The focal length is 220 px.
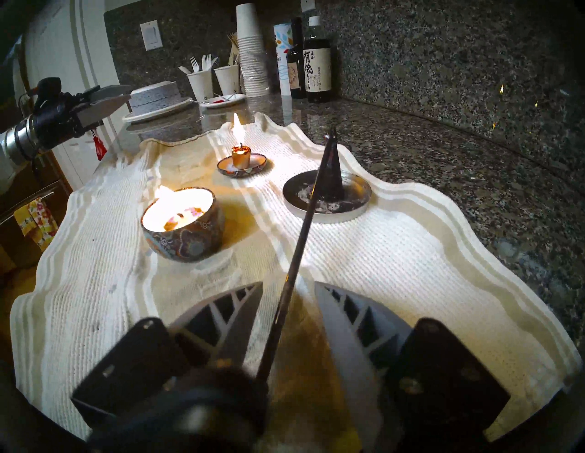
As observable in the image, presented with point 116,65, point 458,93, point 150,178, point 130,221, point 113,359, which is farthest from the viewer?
point 116,65

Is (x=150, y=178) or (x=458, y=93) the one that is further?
(x=458, y=93)

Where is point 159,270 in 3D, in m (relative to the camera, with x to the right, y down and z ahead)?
(-0.096, 0.034, 0.157)

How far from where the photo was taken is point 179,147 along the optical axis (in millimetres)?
388

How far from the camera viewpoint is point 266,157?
0.304 meters

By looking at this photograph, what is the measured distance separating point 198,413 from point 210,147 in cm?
36.5

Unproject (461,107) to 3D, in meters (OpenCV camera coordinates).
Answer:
(0.295, -0.201, 0.326)

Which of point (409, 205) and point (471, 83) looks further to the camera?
point (471, 83)

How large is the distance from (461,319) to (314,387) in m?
0.089

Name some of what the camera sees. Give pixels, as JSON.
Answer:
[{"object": "handle", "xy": [296, 269]}]

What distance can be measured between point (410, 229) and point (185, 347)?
0.152 m

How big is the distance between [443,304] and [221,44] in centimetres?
113.2

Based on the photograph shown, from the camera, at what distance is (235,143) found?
0.358 meters

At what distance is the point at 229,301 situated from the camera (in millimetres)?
96

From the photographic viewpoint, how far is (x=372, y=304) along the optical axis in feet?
0.295

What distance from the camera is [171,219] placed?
0.564 ft

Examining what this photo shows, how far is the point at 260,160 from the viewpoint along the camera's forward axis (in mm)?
278

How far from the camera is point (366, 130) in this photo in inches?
14.47
